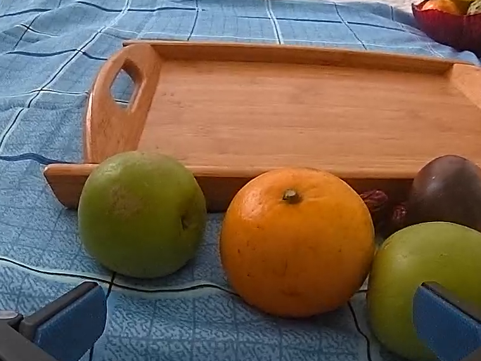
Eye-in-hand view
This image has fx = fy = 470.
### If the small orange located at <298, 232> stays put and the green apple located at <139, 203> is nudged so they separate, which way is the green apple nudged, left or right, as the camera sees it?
left

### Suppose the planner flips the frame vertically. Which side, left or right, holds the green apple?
left

